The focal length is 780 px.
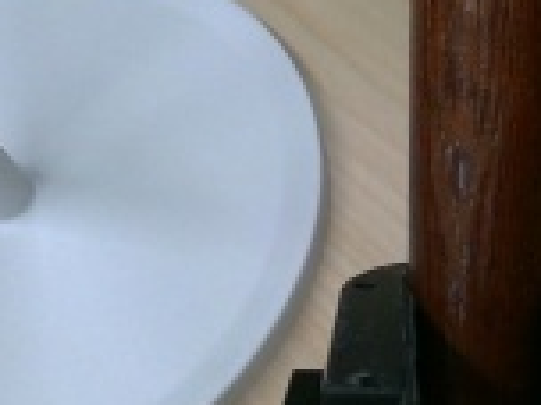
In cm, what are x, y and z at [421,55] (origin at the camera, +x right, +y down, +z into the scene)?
(1.7, -1.6, 8.5)

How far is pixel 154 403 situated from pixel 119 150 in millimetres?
90

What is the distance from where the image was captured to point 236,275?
240 millimetres

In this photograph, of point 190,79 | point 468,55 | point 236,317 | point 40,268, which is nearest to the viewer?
point 468,55

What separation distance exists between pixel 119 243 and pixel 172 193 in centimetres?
2.3

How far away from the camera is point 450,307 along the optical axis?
8.5 cm

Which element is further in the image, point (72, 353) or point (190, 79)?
point (190, 79)

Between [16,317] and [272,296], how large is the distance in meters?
0.08

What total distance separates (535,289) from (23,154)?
0.747 ft

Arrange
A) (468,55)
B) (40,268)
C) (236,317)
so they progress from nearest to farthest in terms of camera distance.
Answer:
(468,55) → (236,317) → (40,268)

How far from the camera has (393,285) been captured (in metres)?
0.09

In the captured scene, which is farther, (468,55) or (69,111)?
(69,111)

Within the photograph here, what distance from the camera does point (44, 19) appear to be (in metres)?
0.31

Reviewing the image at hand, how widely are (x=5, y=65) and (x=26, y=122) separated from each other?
0.094 ft

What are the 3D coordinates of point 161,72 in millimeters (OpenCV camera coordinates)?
(-36, -45, 286)

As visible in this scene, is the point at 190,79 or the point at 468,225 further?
the point at 190,79

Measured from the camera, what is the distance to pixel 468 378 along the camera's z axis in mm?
84

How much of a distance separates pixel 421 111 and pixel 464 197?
0.01m

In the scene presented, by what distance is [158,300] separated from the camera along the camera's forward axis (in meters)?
0.24

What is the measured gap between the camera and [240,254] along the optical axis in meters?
0.24

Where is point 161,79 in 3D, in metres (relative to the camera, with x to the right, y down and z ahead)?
(-0.036, -0.042, 0.284)

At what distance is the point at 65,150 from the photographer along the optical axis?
27.7cm

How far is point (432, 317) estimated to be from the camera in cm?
8.6
